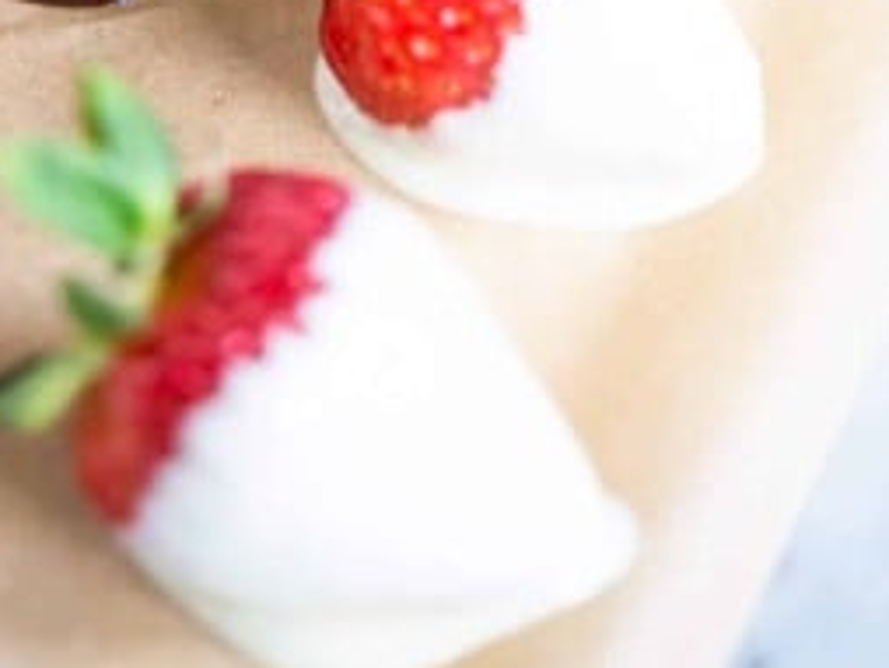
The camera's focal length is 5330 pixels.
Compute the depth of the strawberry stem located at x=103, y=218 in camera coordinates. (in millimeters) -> 358 millimeters from the camera.
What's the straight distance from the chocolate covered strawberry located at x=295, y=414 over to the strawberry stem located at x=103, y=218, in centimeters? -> I'd say 2.0 centimeters.
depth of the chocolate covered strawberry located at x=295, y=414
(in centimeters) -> Its depth is about 36.3 centimeters.
